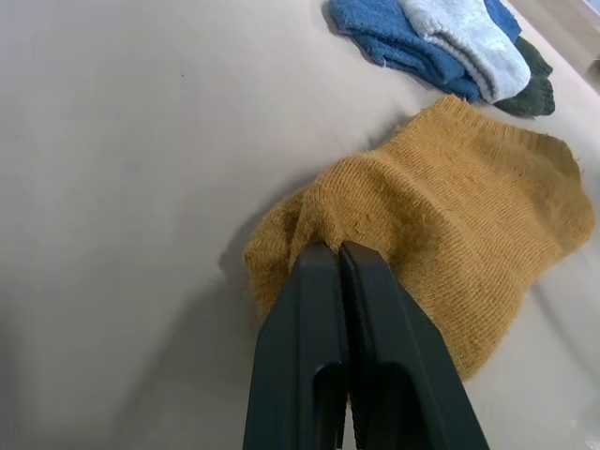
Between point 139,418 and point 263,14, the one that lies farther from the camera is point 263,14.
Between point 556,313 and point 174,110, the one that lies farther from the camera is point 556,313.
Between point 308,194 and point 367,430, the one that lies farther from the camera is point 308,194.
The camera depth at point 382,65 is 0.208 m.
